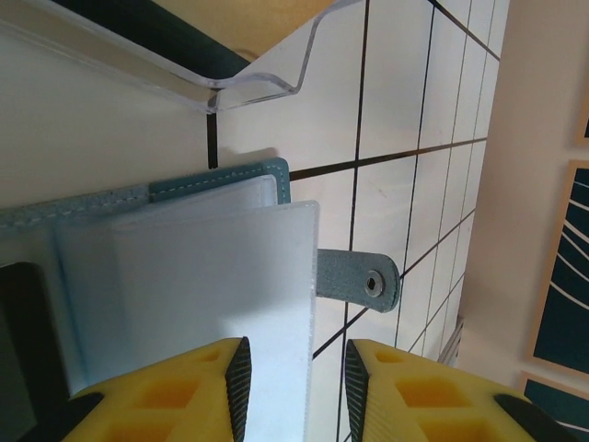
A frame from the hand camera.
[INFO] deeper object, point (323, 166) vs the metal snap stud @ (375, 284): point (323, 166)
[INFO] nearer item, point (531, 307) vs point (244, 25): point (244, 25)
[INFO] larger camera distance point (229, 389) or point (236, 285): point (236, 285)
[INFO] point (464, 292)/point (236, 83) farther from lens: point (464, 292)
